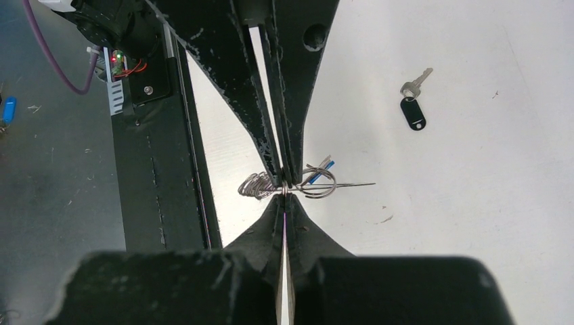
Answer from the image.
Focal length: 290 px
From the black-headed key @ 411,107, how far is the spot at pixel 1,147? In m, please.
0.693 m
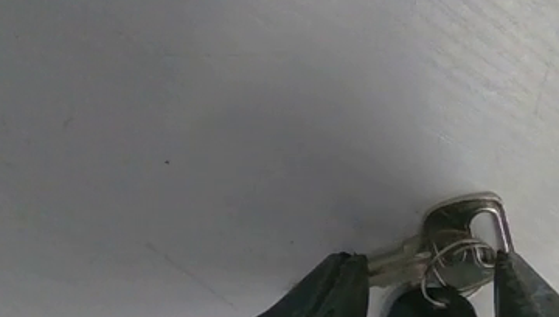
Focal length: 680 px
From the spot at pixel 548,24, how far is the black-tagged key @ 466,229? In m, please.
0.049 m
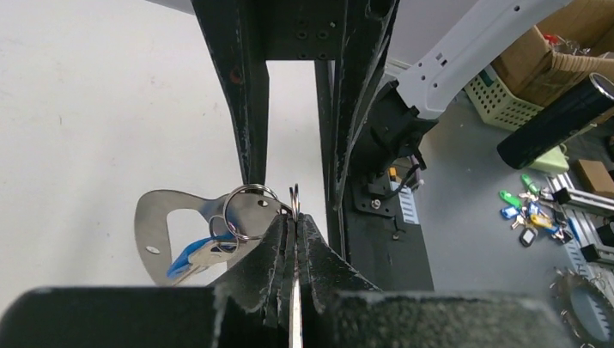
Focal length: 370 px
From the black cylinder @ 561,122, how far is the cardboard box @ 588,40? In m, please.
0.324 m
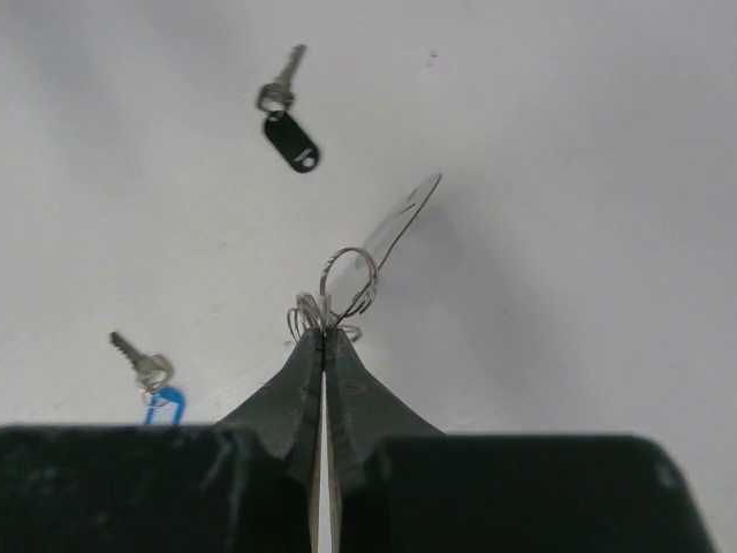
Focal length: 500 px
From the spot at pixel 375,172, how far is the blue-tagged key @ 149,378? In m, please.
0.206 m
